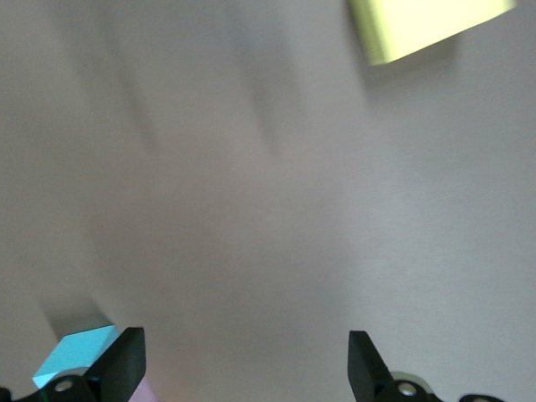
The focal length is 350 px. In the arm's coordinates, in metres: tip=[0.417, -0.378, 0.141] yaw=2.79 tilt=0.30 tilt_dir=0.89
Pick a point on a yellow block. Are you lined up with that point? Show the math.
Yellow block: at (396, 28)
Where the gripper would land: (273, 225)
Offset right in the picture ≈ 0.074 m
Offset up in the picture ≈ 0.144 m
Picture right, in the arm's axes = (cos(yaw), sin(yaw)) = (cos(2.79), sin(2.79)) = (-0.939, 0.344)
Picture up, in the arm's axes = (-sin(yaw), cos(yaw)) = (-0.344, -0.939)
Move = offset right · picture right + offset up · picture up = 0.074 · (-0.939, 0.344) + 0.144 · (-0.344, -0.939) = (-0.119, -0.110) m
Target = tip + move = (0.417, -0.378) + (-0.119, -0.110) = (0.298, -0.488) m
Length of the move = √((-0.119)² + (-0.110)²) = 0.162 m
Lined up (within 0.02 m)? 0.162 ≥ 0.02, so no
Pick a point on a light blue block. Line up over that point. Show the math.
Light blue block: at (79, 349)
Where the gripper would land: (273, 225)
Offset right in the picture ≈ -0.197 m
Offset up in the picture ≈ -0.127 m
Picture right, in the arm's axes = (cos(yaw), sin(yaw)) = (cos(2.79), sin(2.79)) = (-0.939, 0.344)
Picture up, in the arm's axes = (-sin(yaw), cos(yaw)) = (-0.344, -0.939)
Move = offset right · picture right + offset up · picture up = -0.197 · (-0.939, 0.344) + (-0.127) · (-0.344, -0.939) = (0.229, 0.051) m
Target = tip + move = (0.417, -0.378) + (0.229, 0.051) = (0.646, -0.327) m
Length of the move = √(0.229² + 0.051²) = 0.235 m
Lined up before moving (within 0.02 m)? 0.235 ≥ 0.02, so no
